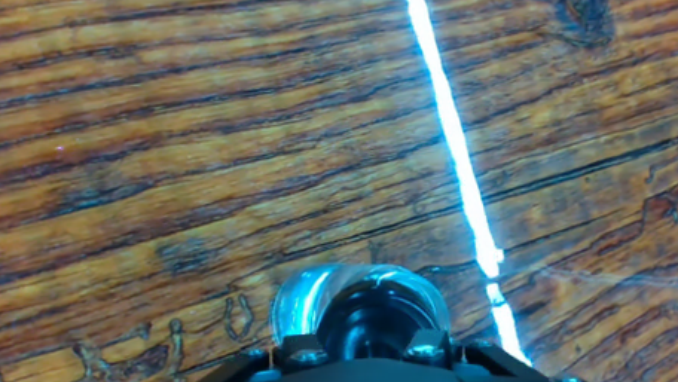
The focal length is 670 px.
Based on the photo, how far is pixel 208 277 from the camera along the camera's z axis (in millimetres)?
409

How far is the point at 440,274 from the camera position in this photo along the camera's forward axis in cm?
49.1

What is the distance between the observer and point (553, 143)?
1.825 ft

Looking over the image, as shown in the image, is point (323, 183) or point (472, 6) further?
point (472, 6)

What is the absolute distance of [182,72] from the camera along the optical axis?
0.410 metres

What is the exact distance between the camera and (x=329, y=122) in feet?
1.497

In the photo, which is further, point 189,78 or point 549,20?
point 549,20

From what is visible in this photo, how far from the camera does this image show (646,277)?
59.8 centimetres

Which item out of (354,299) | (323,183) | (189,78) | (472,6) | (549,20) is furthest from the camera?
(549,20)

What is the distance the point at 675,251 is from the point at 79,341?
1.706 ft

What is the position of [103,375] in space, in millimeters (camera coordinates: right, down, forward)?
(-128, 100, 378)

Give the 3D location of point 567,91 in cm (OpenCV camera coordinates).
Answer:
(19.7, -8.6, 56.9)

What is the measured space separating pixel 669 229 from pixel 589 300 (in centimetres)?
12.7

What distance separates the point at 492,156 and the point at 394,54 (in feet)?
0.377

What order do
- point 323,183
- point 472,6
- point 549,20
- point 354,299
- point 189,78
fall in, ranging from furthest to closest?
1. point 549,20
2. point 472,6
3. point 323,183
4. point 189,78
5. point 354,299

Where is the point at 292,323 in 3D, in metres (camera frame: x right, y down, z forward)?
(-0.027, 0.078, 0.399)

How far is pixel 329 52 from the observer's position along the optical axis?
1.510ft

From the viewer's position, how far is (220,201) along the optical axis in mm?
416

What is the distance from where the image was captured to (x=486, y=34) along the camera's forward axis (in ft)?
1.738

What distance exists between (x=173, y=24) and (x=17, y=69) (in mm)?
90

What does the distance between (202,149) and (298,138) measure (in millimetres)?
65

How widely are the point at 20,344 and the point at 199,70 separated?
7.14 inches

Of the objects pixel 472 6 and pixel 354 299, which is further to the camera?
pixel 472 6
